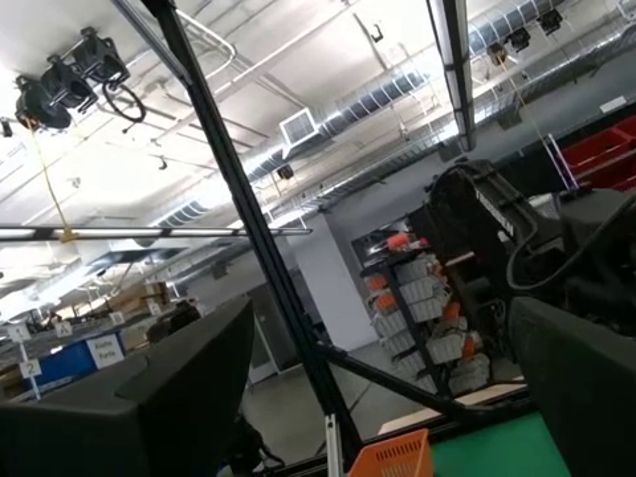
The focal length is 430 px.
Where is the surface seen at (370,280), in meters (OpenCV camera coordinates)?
(0.337, 0.265, 2.733)

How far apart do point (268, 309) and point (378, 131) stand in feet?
6.892

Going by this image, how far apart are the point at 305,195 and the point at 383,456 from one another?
403.1cm

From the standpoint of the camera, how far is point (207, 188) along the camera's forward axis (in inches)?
161.67

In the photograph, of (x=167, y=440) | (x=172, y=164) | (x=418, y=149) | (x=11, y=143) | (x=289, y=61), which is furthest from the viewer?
(x=418, y=149)

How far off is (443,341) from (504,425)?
204.7cm

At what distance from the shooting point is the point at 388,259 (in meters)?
2.655

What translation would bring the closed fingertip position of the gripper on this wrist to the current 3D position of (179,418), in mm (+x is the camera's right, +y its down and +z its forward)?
(-38, 10, -39)

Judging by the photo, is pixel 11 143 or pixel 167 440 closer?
pixel 167 440

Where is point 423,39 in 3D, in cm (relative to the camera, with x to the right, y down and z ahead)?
(85.5, -161.6, 343.7)

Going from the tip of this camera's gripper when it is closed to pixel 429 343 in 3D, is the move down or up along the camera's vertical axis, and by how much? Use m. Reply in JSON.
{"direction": "down", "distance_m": 0.622}

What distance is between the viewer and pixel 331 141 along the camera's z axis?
3.928m

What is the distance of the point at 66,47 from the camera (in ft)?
7.432

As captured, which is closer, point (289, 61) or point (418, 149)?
point (289, 61)

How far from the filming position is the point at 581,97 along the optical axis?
3.990 meters

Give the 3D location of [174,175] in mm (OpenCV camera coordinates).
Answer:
(-1279, -563, 3904)

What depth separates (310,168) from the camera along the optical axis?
14.818 ft

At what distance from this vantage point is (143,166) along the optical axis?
3566 millimetres

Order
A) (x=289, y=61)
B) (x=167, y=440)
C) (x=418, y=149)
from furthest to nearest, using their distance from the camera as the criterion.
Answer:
(x=418, y=149) → (x=289, y=61) → (x=167, y=440)

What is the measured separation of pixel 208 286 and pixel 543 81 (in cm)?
384.3

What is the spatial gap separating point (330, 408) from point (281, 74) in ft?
9.580

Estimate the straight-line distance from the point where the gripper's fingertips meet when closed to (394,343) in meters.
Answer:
2.647

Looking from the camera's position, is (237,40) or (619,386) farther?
(237,40)

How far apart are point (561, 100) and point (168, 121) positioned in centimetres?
358.2

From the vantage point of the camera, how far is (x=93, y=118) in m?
2.873

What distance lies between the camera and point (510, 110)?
4.160 metres

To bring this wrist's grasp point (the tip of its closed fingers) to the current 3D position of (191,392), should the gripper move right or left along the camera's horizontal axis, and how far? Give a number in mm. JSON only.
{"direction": "left", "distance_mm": 37}
